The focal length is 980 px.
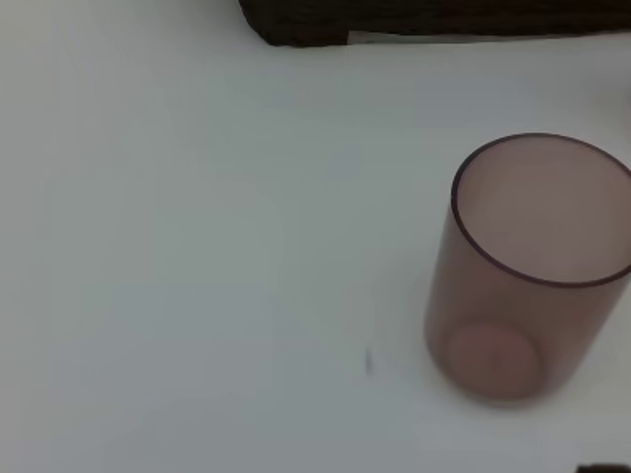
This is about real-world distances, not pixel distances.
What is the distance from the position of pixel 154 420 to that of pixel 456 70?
0.253 meters

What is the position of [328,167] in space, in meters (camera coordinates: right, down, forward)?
(0.006, -0.034, 0.482)

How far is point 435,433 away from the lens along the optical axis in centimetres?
39.7

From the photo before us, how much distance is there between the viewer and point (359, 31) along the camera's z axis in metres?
0.528

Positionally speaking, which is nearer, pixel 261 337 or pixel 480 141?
pixel 261 337

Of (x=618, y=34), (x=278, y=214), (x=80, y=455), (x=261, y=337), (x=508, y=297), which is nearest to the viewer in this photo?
(x=508, y=297)

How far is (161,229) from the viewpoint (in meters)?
0.453

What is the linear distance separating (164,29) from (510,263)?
250mm

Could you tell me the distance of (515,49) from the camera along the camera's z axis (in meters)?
0.540

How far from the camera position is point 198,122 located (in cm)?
49.5

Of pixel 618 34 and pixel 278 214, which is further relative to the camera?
pixel 618 34

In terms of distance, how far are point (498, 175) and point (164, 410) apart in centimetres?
16.2

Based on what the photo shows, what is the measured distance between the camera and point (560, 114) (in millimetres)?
512

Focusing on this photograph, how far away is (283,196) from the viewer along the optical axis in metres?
0.469

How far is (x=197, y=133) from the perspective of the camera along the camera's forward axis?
49.1 centimetres

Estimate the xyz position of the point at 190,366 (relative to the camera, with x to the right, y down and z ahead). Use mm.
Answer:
(-52, 55, 410)

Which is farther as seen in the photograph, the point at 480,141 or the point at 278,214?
the point at 480,141

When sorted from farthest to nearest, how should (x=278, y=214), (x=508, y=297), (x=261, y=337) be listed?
(x=278, y=214), (x=261, y=337), (x=508, y=297)

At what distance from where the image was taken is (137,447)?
1.265 ft

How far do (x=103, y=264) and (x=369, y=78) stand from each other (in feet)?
0.579

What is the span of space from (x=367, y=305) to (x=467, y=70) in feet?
0.531

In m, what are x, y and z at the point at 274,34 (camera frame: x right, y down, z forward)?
(-0.022, -0.107, 0.524)

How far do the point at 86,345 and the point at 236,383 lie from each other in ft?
0.217
